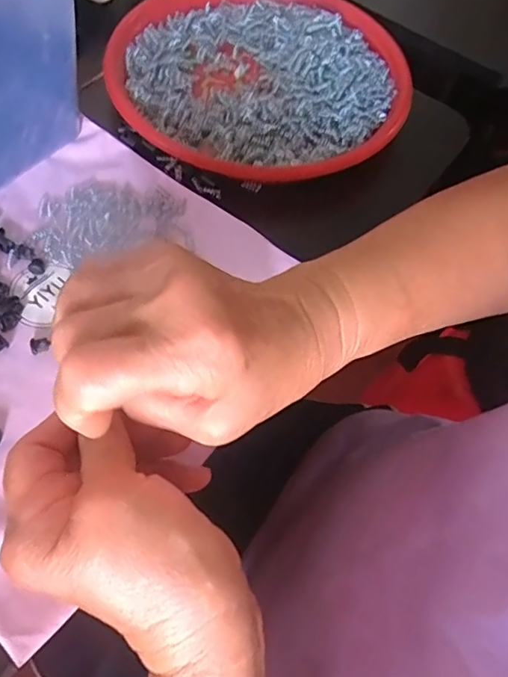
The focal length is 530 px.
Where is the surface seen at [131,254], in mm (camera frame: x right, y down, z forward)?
(-53, -36, 226)

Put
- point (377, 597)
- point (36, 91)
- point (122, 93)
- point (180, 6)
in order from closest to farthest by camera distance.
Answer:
point (377, 597) < point (36, 91) < point (122, 93) < point (180, 6)

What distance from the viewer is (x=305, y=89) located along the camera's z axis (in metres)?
0.42

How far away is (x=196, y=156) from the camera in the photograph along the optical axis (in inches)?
14.31

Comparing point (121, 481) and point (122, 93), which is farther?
point (122, 93)

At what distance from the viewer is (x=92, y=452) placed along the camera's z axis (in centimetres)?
22.7

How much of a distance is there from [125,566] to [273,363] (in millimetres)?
91

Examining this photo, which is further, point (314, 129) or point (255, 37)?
point (255, 37)

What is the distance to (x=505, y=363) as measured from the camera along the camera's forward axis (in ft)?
2.29

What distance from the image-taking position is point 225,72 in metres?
0.44

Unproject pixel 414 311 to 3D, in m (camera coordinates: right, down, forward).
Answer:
(0.079, -0.013, 0.262)

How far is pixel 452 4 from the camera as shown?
99.5 centimetres

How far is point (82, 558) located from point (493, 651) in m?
0.15

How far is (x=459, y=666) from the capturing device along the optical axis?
0.682ft

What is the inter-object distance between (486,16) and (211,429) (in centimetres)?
114.1

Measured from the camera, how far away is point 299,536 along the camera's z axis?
0.38 metres

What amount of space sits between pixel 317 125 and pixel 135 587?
13.77 inches

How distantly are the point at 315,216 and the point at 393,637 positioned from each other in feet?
0.97

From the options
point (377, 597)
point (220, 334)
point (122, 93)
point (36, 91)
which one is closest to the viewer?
point (220, 334)

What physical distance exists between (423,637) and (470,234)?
19.4 cm

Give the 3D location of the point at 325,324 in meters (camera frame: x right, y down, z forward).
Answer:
(0.032, -0.006, 0.238)

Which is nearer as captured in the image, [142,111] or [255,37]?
[142,111]

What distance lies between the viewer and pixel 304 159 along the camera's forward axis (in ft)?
1.25
